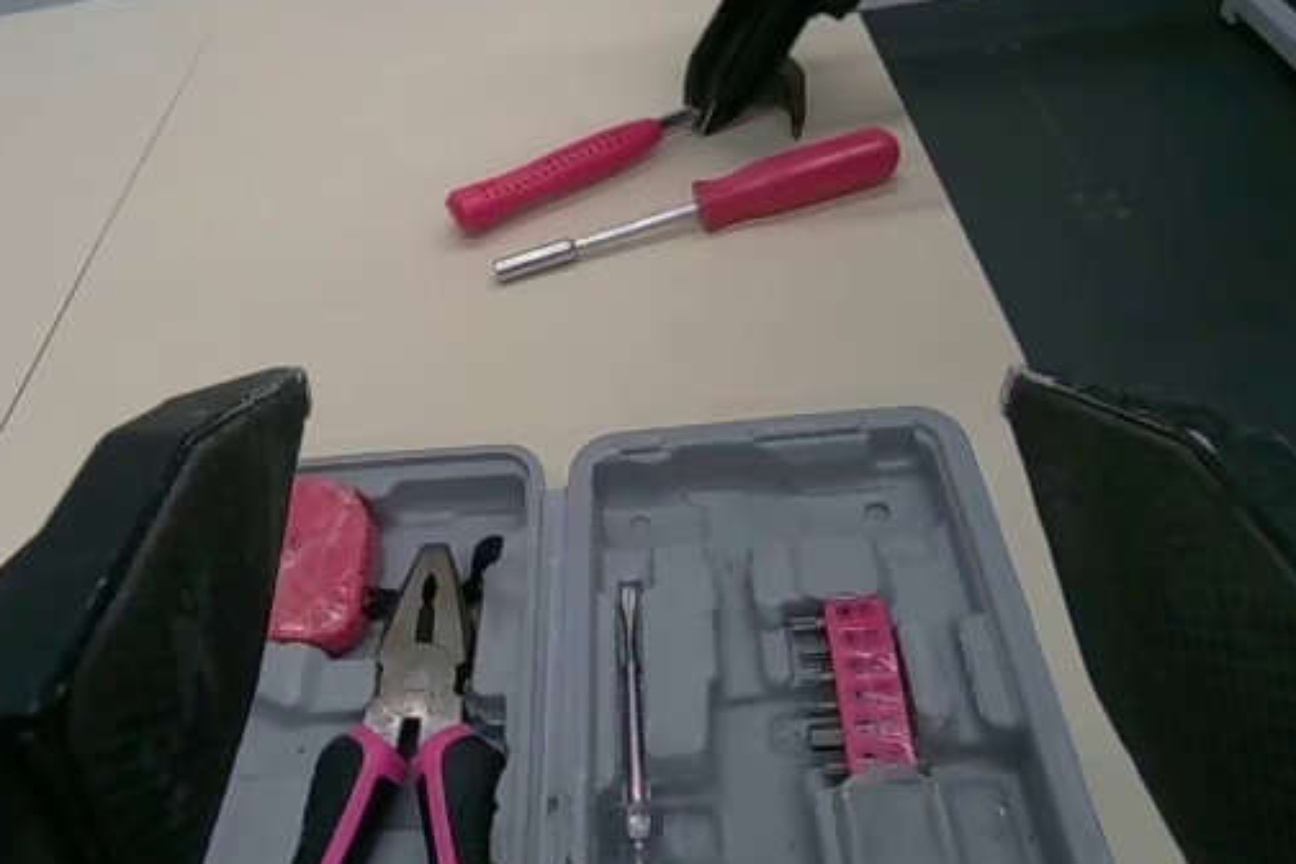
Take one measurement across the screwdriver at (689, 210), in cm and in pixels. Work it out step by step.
Real size ~ 17.3 cm
Endpoints: (493, 270), (897, 148)
Size in the image = sqrt((897 - 493)**2 + (270 - 148)**2) = 422 px
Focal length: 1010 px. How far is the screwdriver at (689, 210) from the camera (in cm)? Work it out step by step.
Depth = focal length * real size / size in the image = 1010 * 17.3 / 422 = 41.4 cm
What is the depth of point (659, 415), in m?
0.353
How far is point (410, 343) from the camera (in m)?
0.405
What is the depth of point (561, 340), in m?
0.391
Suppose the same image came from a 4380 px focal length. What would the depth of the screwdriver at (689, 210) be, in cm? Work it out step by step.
Depth = focal length * real size / size in the image = 4380 * 17.3 / 422 = 179.6 cm
